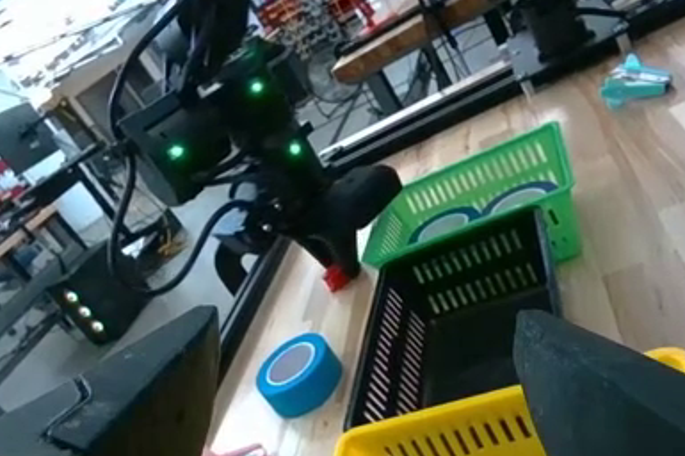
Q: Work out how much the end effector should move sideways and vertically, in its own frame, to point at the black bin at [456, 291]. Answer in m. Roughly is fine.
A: 0.08 m to the right and 0.11 m down
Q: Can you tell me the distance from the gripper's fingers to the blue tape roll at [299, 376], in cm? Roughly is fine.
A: 31 cm
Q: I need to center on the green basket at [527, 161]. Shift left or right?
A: Right
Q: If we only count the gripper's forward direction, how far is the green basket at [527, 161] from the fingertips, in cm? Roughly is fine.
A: 35 cm
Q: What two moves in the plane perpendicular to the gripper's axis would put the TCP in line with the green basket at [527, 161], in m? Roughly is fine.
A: 0.15 m to the right and 0.04 m down
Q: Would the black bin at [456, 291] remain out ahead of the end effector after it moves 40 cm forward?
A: Nope
